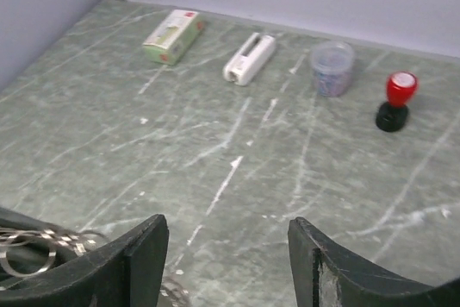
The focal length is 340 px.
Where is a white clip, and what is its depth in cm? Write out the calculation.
Location: (256, 51)
Edge pixels: (238, 49), (260, 67)
Apparent size = √((260 - 238)² + (67 - 49)²) = 28 px
Real size ≈ 4.7 cm
Depth = focal length · real size / apparent size = 340 · 4.7 / 28 = 57.1 cm
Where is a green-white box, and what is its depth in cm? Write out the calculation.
Location: (171, 38)
Edge pixels: (152, 60), (195, 11)
Apparent size = √((195 - 152)² + (60 - 11)²) = 65 px
Real size ≈ 11.9 cm
Depth = focal length · real size / apparent size = 340 · 11.9 / 65 = 62.2 cm
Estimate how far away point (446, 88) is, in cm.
48.0
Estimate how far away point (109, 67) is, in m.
0.62
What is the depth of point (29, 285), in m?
0.08
